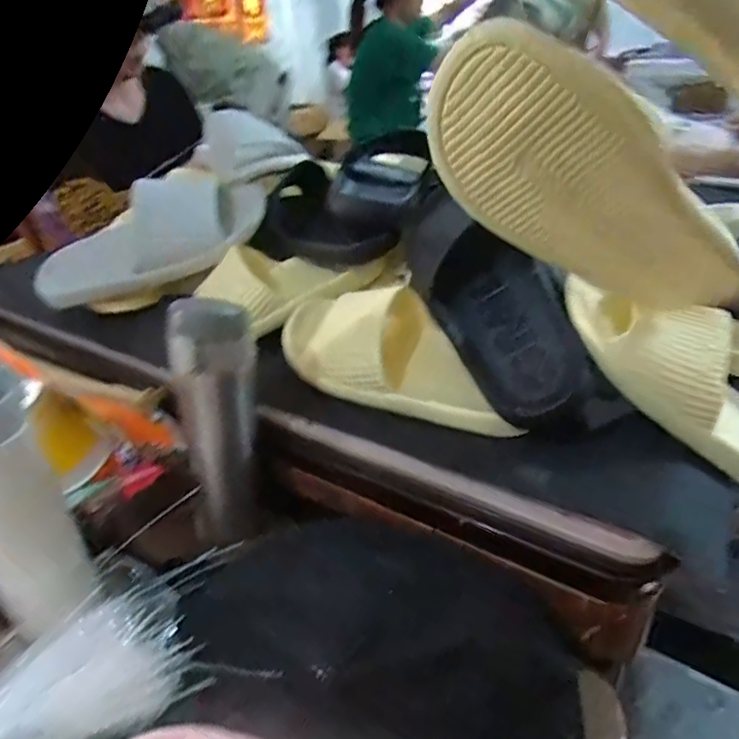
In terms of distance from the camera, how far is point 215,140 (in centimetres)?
74.1

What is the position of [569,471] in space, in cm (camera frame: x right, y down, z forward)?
(17.0, 8.7, 47.0)

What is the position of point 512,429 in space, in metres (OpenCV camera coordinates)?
(0.113, 0.047, 0.435)

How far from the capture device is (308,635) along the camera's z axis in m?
0.401

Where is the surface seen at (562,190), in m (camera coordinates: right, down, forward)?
(0.115, -0.107, 0.331)

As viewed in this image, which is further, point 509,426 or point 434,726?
point 509,426

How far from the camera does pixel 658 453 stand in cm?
43.5

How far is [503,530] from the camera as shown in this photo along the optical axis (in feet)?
1.325

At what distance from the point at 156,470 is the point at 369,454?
185 mm

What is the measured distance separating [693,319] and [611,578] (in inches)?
8.22

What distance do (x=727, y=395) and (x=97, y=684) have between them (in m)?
0.523

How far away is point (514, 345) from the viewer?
1.448 feet

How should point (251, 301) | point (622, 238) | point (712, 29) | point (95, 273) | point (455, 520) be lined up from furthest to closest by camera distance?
point (95, 273) → point (251, 301) → point (455, 520) → point (622, 238) → point (712, 29)

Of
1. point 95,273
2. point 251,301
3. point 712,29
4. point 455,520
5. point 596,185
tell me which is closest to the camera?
point 712,29

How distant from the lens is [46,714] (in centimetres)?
35.9

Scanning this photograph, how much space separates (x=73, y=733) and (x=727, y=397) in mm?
545

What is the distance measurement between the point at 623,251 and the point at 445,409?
0.582 feet

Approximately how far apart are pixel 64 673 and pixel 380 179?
0.573 m

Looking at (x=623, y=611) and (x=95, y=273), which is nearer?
(x=623, y=611)

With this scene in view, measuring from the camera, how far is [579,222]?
35.4cm

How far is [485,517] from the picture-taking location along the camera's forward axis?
1.338 ft

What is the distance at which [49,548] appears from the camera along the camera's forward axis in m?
0.417

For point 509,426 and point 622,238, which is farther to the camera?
point 509,426
